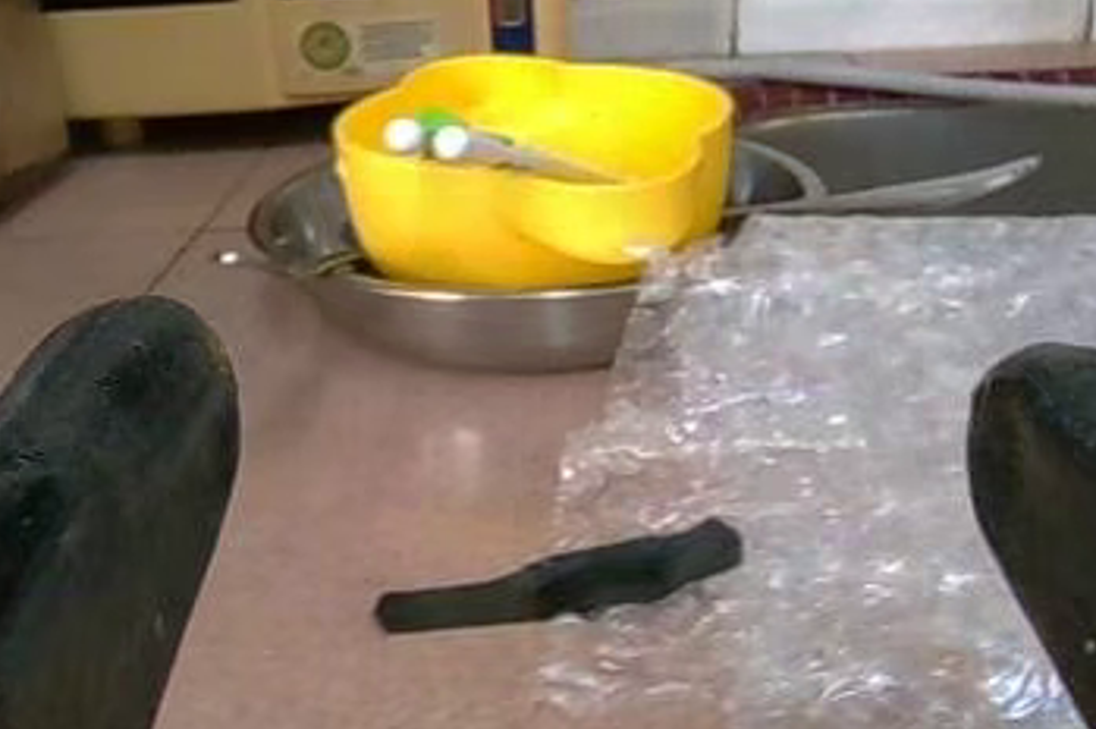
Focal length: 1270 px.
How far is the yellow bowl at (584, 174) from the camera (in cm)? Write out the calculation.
Real span ≈ 9.7 cm
Opposite edges: (340, 174), (727, 174)
Span in pixels = 727 − 340 = 387 px
Depth = focal length × real span / span in pixels = 1270 × 9.7 / 387 = 31.8 cm
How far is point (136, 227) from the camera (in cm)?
45.1
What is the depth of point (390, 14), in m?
0.51
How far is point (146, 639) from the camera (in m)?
0.09
